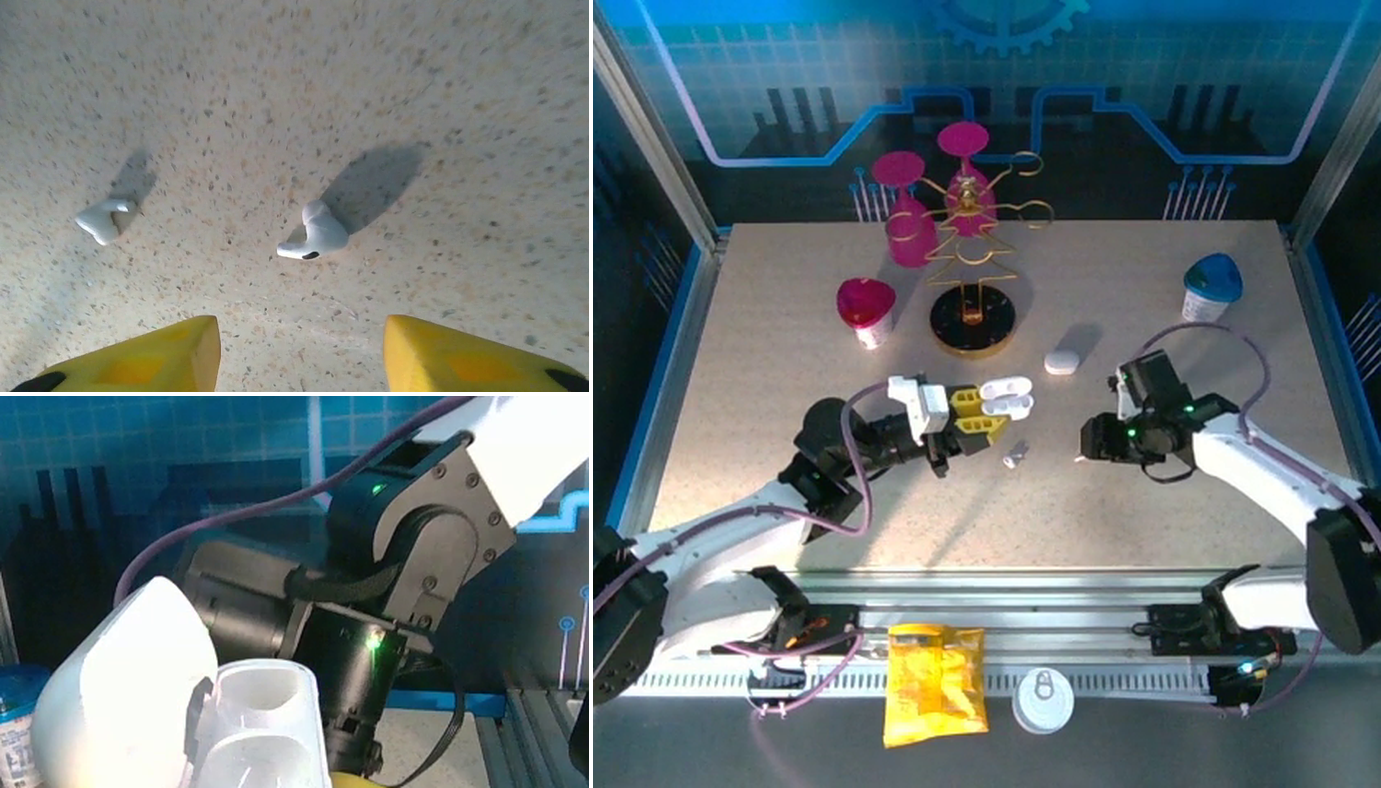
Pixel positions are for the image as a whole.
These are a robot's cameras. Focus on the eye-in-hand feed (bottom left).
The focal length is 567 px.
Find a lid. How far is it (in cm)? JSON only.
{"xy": [123, 710], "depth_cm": 6.6}
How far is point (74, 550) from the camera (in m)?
0.800
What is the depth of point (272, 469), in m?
0.692
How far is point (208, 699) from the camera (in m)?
0.086
